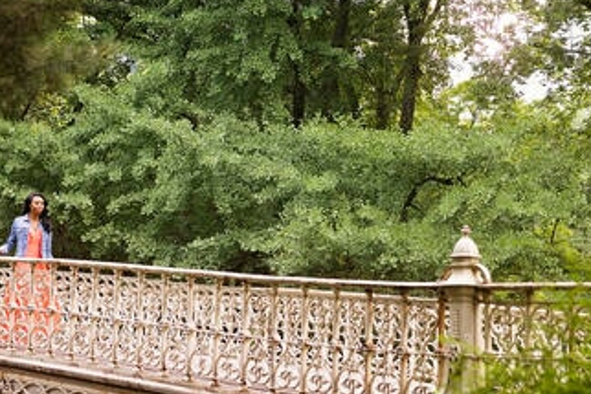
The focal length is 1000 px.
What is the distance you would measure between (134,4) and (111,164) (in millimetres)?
4219

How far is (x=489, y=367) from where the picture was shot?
4117mm

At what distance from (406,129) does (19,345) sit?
303 inches

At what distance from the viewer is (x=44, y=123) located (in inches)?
637

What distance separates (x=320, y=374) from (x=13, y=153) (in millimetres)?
8249

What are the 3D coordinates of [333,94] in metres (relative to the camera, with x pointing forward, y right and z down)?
(16.90, 0.64, -1.75)

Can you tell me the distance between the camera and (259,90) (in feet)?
51.8

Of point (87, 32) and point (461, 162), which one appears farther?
point (87, 32)

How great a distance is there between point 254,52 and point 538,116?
15.9 ft

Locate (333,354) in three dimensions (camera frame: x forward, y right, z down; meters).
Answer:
(7.71, 0.29, 1.20)

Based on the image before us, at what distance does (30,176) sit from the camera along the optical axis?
1517cm

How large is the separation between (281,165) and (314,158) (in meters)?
0.65

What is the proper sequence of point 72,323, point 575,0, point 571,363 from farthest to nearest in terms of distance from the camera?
point 575,0 → point 72,323 → point 571,363

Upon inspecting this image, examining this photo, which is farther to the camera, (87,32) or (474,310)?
(87,32)

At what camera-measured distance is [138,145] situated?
14.7 m

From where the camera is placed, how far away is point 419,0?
15183 millimetres

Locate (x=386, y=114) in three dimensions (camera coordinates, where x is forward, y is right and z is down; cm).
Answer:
(1803, 165, -150)

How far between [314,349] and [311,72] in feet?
29.3

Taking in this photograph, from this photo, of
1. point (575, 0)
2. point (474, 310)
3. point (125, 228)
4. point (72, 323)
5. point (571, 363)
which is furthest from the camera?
point (125, 228)

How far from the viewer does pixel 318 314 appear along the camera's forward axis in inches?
319

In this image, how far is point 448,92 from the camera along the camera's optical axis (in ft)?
65.4

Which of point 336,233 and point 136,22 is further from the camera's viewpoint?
point 136,22

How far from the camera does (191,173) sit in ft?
44.9
